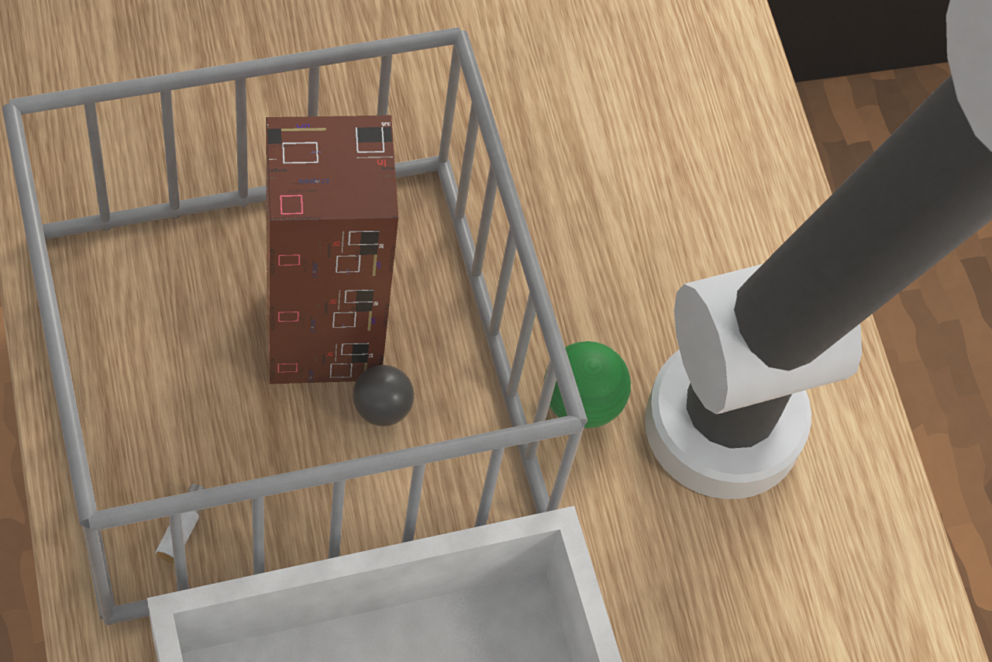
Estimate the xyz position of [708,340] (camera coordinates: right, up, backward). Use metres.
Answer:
(0.125, -0.006, -1.223)

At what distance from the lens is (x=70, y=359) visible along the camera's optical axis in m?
1.35

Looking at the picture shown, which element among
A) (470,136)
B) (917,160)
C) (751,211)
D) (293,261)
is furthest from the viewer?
(751,211)

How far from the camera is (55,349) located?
3.851 ft

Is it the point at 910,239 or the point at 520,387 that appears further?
the point at 520,387

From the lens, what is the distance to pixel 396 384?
132.2 centimetres

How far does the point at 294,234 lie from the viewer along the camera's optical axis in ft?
3.89

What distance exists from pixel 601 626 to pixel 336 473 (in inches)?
7.46

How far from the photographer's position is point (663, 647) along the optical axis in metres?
1.30

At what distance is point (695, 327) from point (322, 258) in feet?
0.74

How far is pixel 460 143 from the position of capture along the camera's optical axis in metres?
1.46

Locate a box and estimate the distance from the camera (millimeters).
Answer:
(328, 245), 1201 millimeters

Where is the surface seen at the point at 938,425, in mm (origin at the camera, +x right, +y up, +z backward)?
(510, -109, -2388)

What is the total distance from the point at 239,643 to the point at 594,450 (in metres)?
0.26

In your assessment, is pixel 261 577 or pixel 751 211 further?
pixel 751 211

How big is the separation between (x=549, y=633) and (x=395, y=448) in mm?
158

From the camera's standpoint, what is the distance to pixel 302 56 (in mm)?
1282

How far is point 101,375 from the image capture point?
1.35 metres
